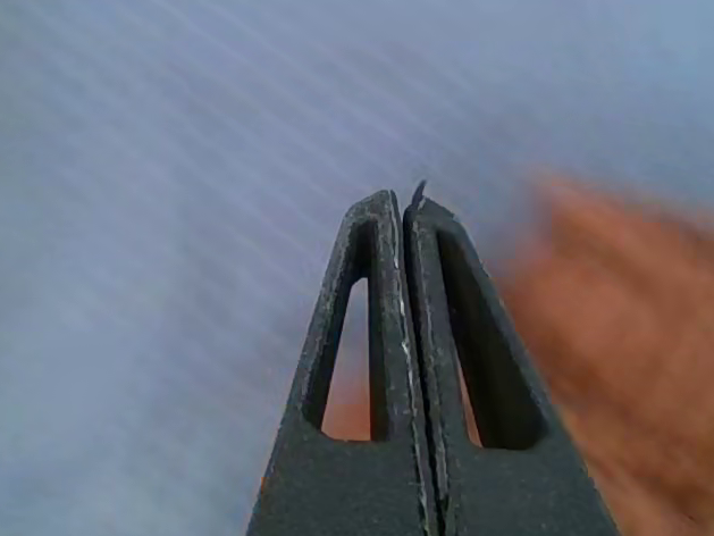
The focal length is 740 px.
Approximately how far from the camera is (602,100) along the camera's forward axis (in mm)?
199

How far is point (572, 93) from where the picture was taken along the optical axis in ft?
0.653

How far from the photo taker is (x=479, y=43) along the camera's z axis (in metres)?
0.202

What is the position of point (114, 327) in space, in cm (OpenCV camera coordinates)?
(-6.4, 1.6, 19.2)

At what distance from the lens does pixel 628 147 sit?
19.7 cm

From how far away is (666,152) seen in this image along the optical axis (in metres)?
0.196

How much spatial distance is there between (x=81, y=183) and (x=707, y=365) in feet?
0.529

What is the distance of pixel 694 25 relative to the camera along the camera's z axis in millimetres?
201

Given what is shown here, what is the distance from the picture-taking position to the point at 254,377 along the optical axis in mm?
188

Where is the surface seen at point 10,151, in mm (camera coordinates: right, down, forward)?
(-96, -32, 201)

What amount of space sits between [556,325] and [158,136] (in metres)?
0.115

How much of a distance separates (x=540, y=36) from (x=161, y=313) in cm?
12.7

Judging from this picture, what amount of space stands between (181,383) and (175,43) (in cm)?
9.4

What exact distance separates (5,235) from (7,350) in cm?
3.1

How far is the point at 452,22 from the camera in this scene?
20.3cm

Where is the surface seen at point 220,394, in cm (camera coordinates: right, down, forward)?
(-3.5, 3.2, 18.8)

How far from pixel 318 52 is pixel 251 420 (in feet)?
0.329

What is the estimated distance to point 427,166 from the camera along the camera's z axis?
0.646ft
